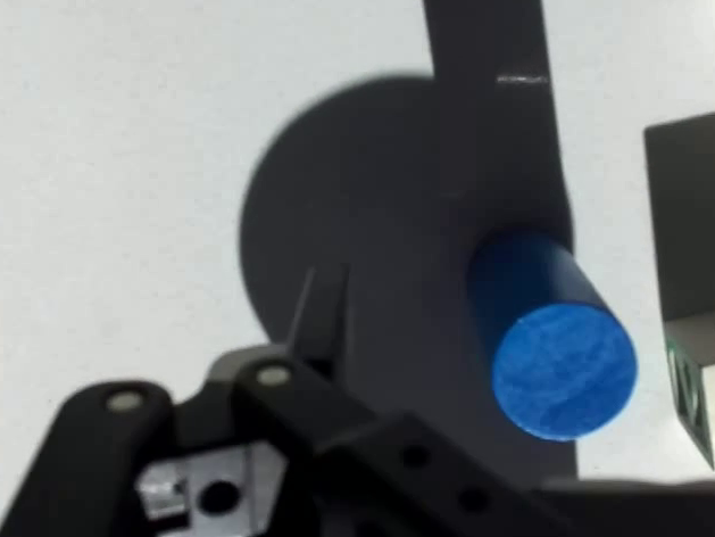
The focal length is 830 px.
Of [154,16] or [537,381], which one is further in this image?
[154,16]

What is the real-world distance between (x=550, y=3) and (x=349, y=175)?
0.066 meters

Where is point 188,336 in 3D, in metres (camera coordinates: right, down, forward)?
(-0.045, 0.018, 0.229)

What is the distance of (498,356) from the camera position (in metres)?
0.162

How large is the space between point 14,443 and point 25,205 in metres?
0.068

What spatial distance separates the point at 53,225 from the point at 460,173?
0.106 meters

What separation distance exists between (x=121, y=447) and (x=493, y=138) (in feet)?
0.445

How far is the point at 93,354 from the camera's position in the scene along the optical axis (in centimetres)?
23.1

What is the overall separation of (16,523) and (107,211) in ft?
0.452

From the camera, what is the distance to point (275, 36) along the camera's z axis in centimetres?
20.4

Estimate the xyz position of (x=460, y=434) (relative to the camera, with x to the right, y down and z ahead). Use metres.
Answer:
(0.029, 0.046, 0.235)

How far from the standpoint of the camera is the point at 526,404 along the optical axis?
165 mm

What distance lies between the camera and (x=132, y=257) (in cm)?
22.3

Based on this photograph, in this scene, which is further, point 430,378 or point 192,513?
point 430,378

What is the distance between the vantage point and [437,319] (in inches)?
8.85

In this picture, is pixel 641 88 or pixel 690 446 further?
pixel 690 446

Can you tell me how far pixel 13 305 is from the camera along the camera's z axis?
0.747 feet

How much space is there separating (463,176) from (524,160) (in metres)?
0.016

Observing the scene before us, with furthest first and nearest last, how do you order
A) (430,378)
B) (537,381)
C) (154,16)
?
(430,378) > (154,16) > (537,381)

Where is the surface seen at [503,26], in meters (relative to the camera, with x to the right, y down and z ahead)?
(0.036, -0.060, 0.201)

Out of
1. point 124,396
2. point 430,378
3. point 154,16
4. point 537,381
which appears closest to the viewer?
point 124,396

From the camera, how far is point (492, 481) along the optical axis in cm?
8.9

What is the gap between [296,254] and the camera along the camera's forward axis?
0.724 ft
